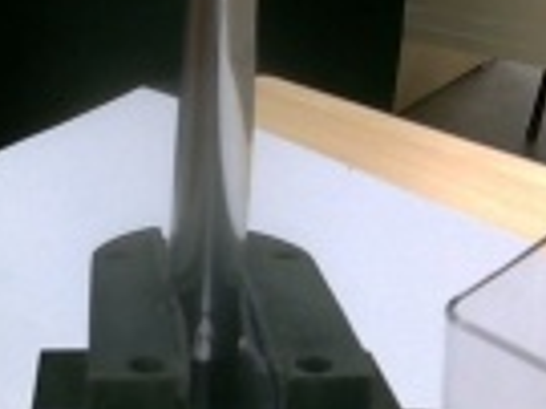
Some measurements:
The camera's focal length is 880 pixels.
[request] What's the spatial distance between the spot at pixel (159, 119) and the spot at pixel (438, 346), in cm? Roughly is fine.
[reply] 27
[request] From the camera, how far is the spot at pixel (539, 297), in cm? Roughly is fine.
[reply] 25
[request] Camera-to-spot at pixel (535, 34) range, in cm? Roughly is fine.
[reply] 163
[request] Depth to the spot at pixel (438, 346), please. (in cm) Roughly is fine.
[reply] 37
[request] The spot at pixel (46, 293) further away than the spot at pixel (2, 180)? Write 1 for yes and 0 for no.
[reply] 0
[request] Say the depth of the spot at pixel (66, 143). (in cm) Roughly is fine.
[reply] 55
